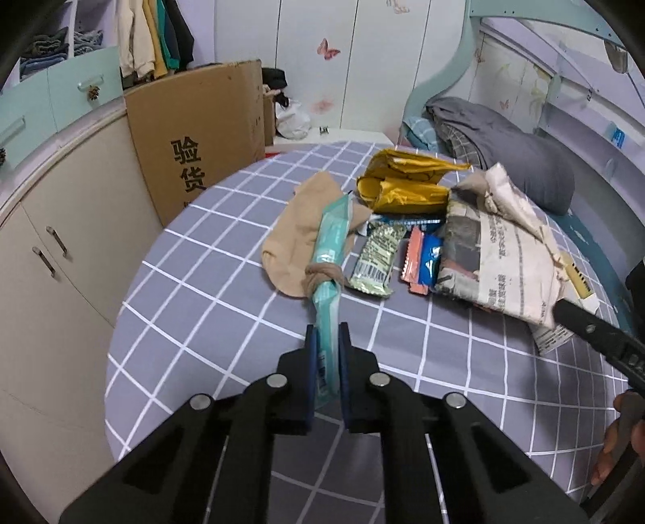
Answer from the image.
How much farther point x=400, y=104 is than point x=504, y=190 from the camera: 1.023 m.
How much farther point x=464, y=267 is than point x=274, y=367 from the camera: 0.021 m.
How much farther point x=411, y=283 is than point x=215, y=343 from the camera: 0.034 m.
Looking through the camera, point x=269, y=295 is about 0.157 m away.
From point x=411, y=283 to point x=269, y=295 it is 0.097 m.
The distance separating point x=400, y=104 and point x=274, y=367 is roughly 1.549 m.
